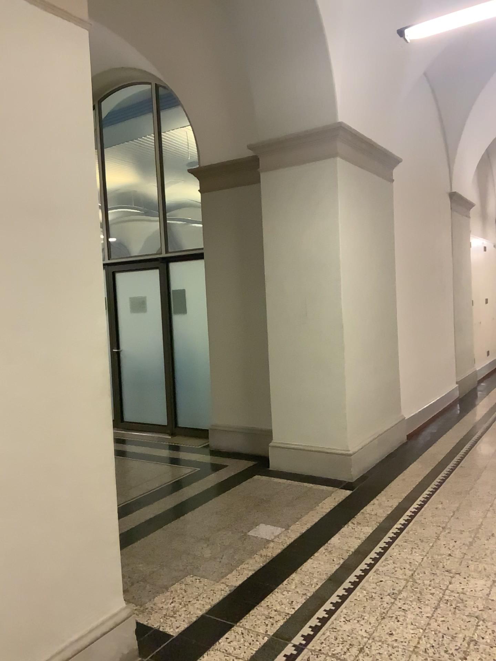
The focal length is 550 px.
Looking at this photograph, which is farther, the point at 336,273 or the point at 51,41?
the point at 336,273

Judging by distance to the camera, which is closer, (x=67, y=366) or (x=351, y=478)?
(x=67, y=366)

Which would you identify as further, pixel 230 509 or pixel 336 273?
pixel 336 273

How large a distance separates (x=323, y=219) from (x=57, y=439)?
317 centimetres

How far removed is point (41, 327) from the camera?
210cm

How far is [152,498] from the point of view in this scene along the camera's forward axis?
14.4 feet

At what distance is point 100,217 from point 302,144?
9.41 feet

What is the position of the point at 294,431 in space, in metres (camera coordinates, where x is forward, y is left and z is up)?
(4.99, -0.43, -0.98)

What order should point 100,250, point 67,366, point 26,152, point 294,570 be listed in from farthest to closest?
1. point 294,570
2. point 100,250
3. point 67,366
4. point 26,152

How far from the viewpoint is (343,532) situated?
3625 mm

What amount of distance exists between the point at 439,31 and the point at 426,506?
10.1 ft

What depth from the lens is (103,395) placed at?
7.79 feet

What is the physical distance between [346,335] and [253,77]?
243 centimetres

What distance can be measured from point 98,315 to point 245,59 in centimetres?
344

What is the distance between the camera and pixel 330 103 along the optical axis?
14.9 ft

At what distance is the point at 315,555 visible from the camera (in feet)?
10.9

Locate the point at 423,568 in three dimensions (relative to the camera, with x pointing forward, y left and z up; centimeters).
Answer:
(311, -100, -138)

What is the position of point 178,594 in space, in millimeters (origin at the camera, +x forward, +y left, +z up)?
(2926, 365, -1439)

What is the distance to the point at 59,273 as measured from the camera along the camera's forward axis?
2.18 meters

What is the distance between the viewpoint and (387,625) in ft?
8.55

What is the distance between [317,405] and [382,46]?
122 inches

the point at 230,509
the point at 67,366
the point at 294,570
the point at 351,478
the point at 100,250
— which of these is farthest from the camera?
the point at 351,478

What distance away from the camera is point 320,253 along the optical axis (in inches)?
185
